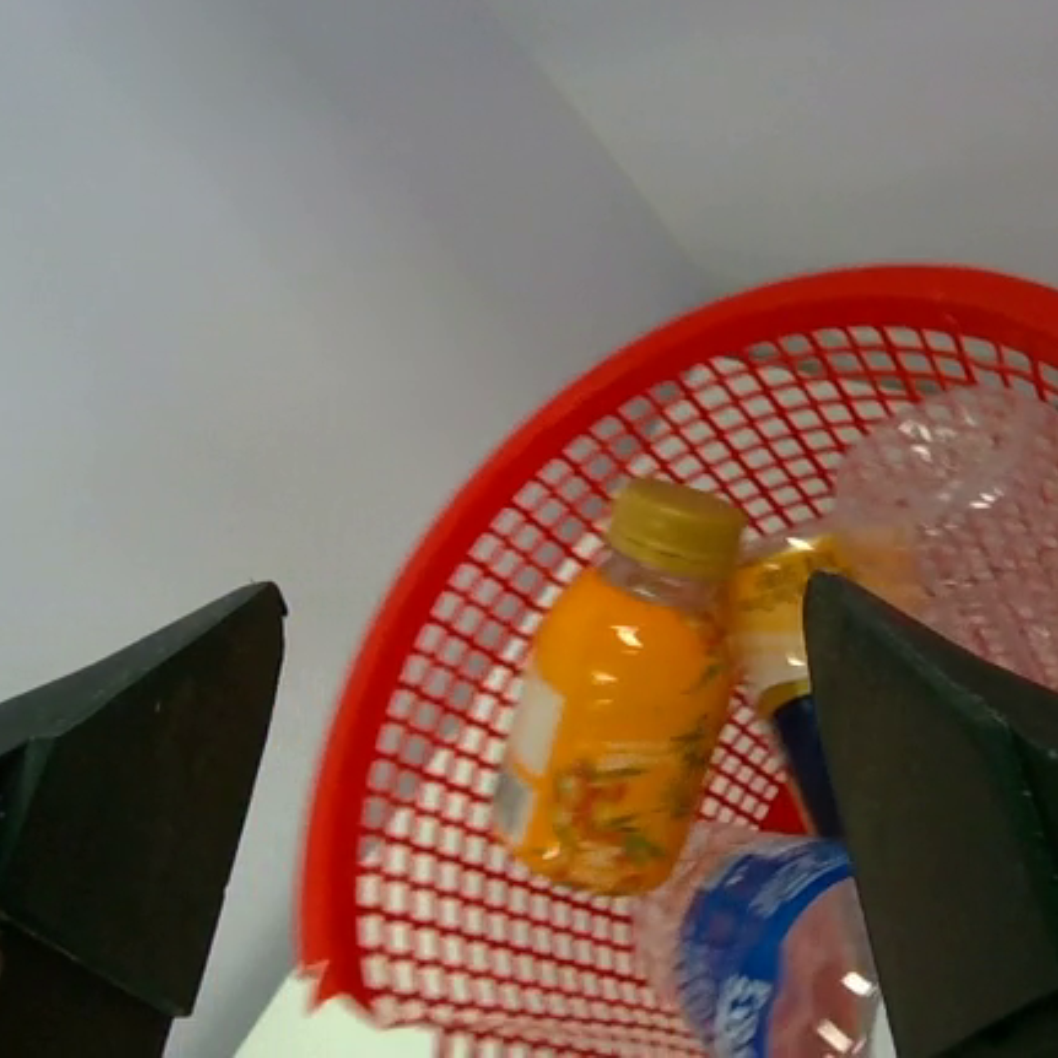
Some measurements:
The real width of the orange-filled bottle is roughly 58 millimeters.
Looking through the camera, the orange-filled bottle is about 267 millimeters away.
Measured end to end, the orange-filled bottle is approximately 115 millimeters.
